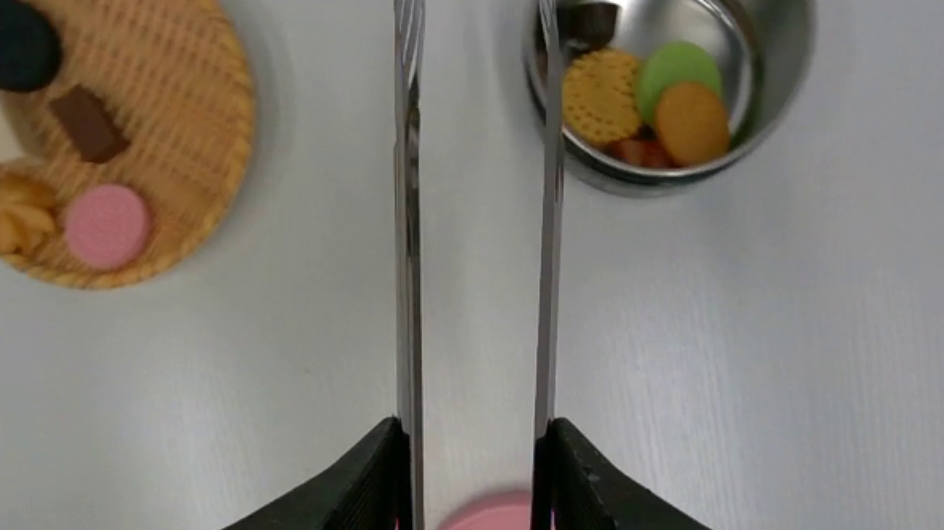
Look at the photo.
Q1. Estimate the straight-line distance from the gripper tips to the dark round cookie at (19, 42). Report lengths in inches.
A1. 13.1

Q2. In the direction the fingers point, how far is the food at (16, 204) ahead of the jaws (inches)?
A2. 6.9

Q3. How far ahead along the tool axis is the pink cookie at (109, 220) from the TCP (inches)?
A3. 6.8

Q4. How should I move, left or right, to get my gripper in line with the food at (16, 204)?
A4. left

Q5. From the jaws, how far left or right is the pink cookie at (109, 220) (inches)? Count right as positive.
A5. -7.5

